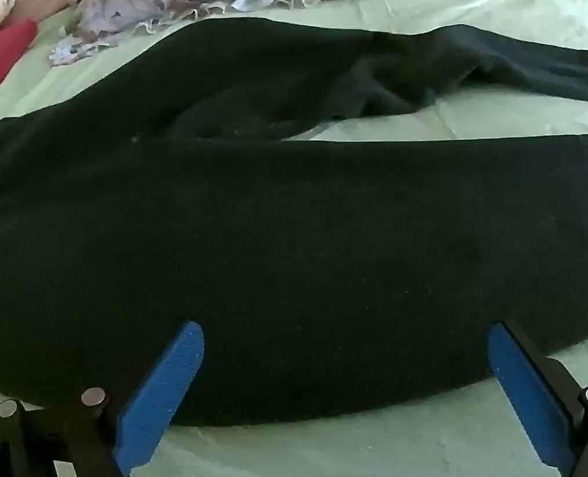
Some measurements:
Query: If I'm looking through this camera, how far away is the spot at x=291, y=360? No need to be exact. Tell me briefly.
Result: About 131 millimetres from the camera.
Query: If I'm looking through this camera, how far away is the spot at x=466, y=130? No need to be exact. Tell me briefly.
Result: About 207 millimetres from the camera.
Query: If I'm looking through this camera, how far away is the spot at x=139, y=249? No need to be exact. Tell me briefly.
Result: About 170 millimetres from the camera.
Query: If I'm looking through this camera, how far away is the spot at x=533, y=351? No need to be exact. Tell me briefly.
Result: About 78 millimetres from the camera.
